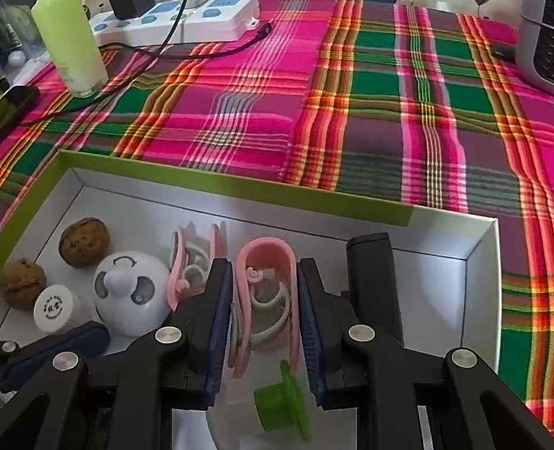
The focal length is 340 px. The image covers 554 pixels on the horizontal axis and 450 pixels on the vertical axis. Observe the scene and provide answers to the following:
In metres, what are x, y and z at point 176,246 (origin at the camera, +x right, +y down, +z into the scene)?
(-0.046, 0.010, 0.153)

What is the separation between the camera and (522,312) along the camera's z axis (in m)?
0.13

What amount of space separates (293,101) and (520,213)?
0.17 meters

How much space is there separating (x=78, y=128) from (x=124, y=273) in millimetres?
180

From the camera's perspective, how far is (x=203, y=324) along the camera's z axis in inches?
3.37

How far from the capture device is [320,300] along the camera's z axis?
0.10 m

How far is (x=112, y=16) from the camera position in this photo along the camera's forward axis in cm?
34.5

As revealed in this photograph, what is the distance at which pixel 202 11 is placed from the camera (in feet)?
0.97

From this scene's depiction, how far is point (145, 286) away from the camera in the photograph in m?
0.14

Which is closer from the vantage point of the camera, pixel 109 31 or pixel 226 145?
pixel 226 145

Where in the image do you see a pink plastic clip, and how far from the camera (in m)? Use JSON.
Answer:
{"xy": [265, 272], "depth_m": 0.132}

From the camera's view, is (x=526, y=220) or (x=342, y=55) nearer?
(x=526, y=220)

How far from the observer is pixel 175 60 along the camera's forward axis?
0.940 feet

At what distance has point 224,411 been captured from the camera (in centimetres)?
12.4

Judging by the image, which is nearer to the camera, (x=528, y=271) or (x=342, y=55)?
(x=528, y=271)

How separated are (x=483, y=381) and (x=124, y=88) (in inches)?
12.78

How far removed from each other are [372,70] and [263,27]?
0.12m

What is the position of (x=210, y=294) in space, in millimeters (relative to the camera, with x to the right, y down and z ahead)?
(-20, 21, 99)
